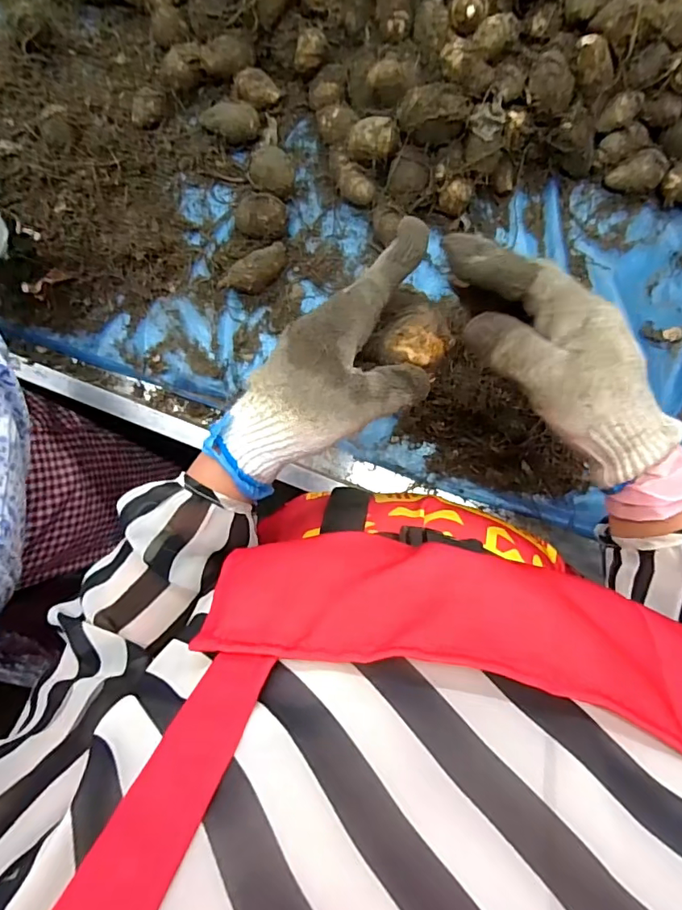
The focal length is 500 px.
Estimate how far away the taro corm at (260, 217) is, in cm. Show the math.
Endpoints: (233, 216), (287, 216)
Real size ≈ 5.2 cm
Apparent size = 287 - 233 = 54 px
Distance from the camera = focal length × real size / apparent size = 500 × 5.2 / 54 = 48.1 cm
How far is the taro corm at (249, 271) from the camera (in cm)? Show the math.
Endpoints: (219, 286), (285, 246)
Real size ≈ 7.6 cm
Apparent size = √((285 - 219)² + (286 - 246)²) = 77 px
Distance from the camera = focal length × real size / apparent size = 500 × 7.6 / 77 = 49.4 cm
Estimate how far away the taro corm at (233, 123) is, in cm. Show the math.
Endpoints: (199, 122), (260, 122)
Real size ≈ 5.9 cm
Apparent size = 260 - 199 = 61 px
Distance from the camera = focal length × real size / apparent size = 500 × 5.9 / 61 = 48.4 cm
